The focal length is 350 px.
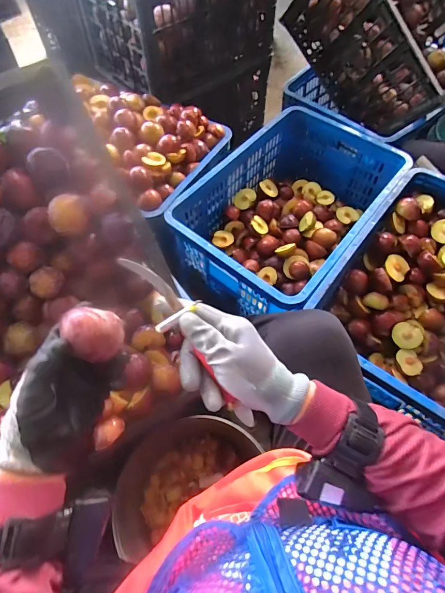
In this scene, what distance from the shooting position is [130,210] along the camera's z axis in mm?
731

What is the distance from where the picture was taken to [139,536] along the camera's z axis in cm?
59.2

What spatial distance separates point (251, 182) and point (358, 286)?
17.06 inches

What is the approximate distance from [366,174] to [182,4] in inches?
24.33

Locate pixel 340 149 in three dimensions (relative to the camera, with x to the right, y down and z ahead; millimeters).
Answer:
(323, -402, 950)

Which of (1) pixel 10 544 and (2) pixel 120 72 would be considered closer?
(1) pixel 10 544

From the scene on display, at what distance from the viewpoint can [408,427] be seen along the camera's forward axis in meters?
0.322

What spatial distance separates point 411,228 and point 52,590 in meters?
0.887

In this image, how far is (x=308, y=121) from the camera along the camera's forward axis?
0.943 metres

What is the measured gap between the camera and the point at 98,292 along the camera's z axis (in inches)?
23.99

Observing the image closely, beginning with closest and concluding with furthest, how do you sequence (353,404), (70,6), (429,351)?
1. (353,404)
2. (429,351)
3. (70,6)

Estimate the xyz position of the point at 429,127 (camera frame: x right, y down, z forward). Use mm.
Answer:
(574, -469, 963)

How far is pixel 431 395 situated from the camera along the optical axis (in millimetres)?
755

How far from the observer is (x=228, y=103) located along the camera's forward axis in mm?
1158

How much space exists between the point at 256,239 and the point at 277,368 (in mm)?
634

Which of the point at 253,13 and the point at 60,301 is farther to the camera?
the point at 253,13

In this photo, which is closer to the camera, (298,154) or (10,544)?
(10,544)

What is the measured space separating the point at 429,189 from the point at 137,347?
78.5cm

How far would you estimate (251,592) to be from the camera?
24.6cm

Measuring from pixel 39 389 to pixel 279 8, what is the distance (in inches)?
90.88

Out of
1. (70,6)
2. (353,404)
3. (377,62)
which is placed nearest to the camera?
(353,404)

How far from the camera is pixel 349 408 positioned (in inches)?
12.74

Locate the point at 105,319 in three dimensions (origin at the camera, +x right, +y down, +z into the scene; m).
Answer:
(-0.114, 0.022, 0.338)
